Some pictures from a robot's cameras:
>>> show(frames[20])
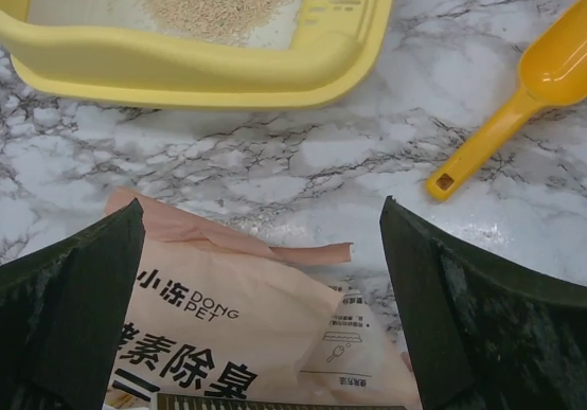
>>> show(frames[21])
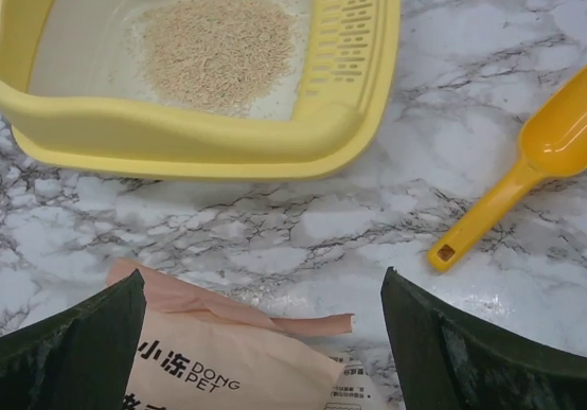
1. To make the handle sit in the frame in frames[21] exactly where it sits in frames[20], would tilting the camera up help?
No.
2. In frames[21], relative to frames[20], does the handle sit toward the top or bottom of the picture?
Bottom.
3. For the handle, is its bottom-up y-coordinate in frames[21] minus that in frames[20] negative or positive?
Negative.
